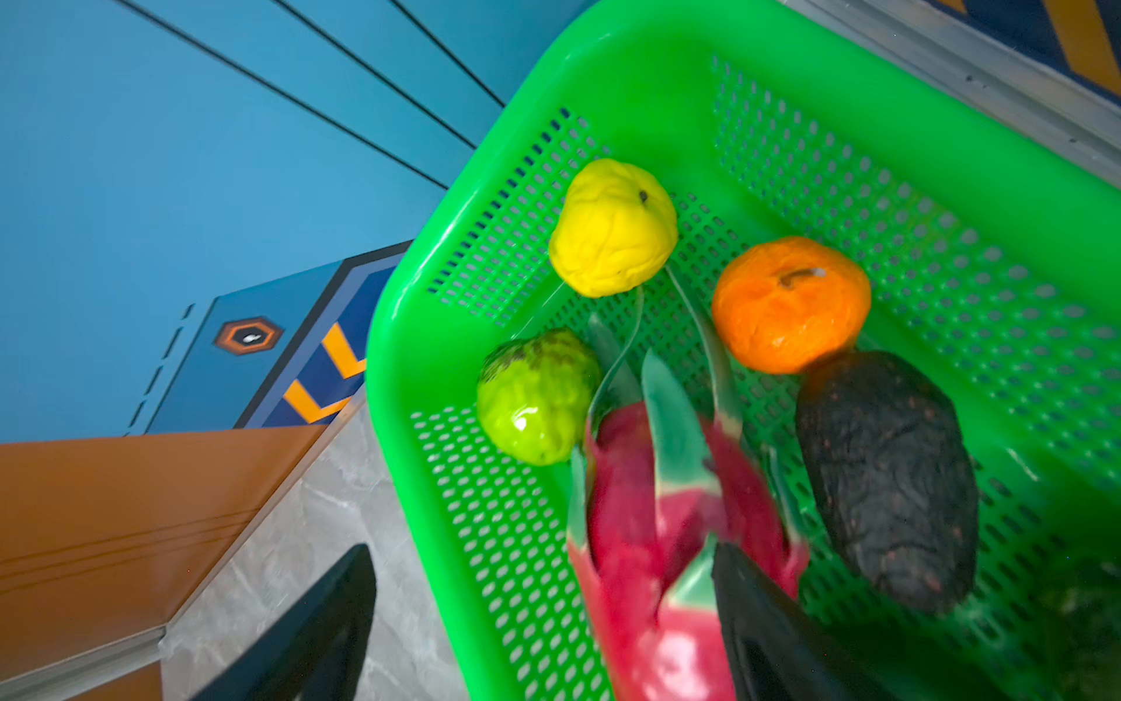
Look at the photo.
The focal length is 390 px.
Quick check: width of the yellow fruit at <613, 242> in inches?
2.4 in, roughly.

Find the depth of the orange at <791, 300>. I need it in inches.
6.7 in or so.

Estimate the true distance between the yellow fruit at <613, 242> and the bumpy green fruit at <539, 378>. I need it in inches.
It's about 3.0 in.

